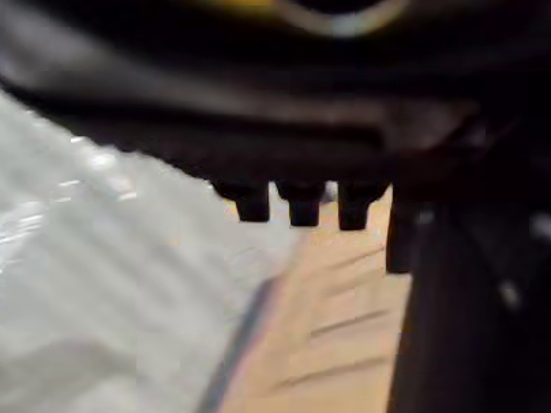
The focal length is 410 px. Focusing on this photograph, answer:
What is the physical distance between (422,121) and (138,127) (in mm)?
36

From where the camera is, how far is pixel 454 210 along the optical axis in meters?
0.053

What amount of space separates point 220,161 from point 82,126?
0.019 metres

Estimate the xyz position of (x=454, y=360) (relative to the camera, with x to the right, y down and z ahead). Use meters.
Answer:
(0.024, 0.021, 0.051)

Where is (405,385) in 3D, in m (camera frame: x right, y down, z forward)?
(0.021, 0.029, 0.062)

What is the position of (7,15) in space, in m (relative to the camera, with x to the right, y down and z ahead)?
(-0.027, -0.020, 0.049)

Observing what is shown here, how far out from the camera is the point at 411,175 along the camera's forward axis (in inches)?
2.37

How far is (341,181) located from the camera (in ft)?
0.224

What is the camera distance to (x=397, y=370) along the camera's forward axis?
0.067 metres

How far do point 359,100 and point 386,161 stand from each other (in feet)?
0.042

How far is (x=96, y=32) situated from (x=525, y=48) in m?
0.045

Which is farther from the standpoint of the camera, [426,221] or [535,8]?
[426,221]

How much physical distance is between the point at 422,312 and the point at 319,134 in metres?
0.031

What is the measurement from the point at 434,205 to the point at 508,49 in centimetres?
2.3

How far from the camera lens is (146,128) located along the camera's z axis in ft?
0.189

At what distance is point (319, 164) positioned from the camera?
0.206 ft

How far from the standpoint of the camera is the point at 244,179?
77mm

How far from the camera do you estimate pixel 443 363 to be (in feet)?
0.174

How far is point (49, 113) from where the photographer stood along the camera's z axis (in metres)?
0.058
